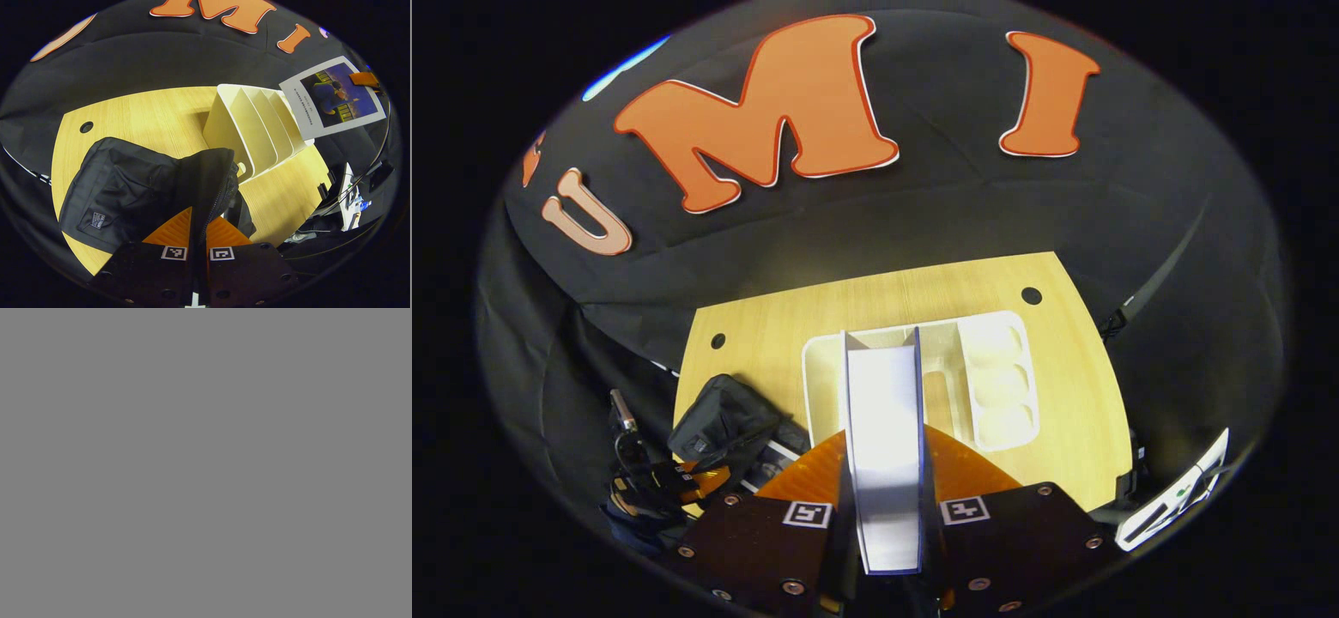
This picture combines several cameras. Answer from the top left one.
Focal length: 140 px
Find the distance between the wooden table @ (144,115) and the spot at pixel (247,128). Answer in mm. Around 348 mm
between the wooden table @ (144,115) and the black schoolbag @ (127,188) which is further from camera The wooden table
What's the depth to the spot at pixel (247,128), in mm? Around 359 mm
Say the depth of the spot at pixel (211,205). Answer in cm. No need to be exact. Around 12 cm
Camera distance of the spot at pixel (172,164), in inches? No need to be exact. Around 13 in
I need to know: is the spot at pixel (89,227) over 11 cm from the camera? Yep
